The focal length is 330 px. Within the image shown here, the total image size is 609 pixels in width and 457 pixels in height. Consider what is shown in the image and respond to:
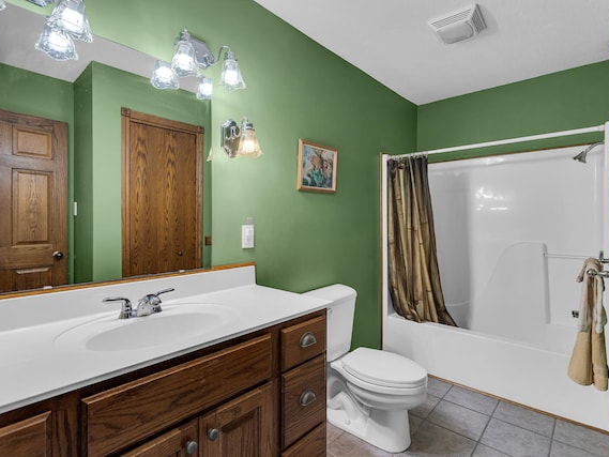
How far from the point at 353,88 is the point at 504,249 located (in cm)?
180

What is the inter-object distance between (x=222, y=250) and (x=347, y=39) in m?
1.51

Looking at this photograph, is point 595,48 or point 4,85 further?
point 595,48

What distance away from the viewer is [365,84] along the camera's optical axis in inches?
98.6

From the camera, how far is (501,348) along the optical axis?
216cm

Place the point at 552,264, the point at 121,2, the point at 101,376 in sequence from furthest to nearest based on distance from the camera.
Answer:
the point at 552,264 → the point at 121,2 → the point at 101,376

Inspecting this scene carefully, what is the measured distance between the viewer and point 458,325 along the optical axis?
2867mm

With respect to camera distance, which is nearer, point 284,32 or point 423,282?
point 284,32

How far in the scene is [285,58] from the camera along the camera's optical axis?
1.90 metres

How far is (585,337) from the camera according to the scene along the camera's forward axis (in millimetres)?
1438

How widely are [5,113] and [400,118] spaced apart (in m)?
2.67

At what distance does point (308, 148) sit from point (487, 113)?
1.77 metres

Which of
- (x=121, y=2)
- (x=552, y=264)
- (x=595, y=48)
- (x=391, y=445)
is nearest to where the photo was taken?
(x=121, y=2)

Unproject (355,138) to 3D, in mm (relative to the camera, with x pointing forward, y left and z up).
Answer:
(2422, -374, 653)

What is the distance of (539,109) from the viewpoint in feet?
8.41

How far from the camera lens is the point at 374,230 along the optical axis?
2646mm

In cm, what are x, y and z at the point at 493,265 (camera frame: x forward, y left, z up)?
(279, -159, -31)

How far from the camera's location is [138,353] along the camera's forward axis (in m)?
0.83

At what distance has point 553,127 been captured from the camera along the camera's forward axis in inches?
98.8

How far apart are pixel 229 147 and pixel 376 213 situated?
1430 mm

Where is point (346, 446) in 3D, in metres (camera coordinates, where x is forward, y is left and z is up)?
(1.79, -0.22, -1.17)

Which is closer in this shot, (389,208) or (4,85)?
(4,85)

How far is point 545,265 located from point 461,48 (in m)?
1.75
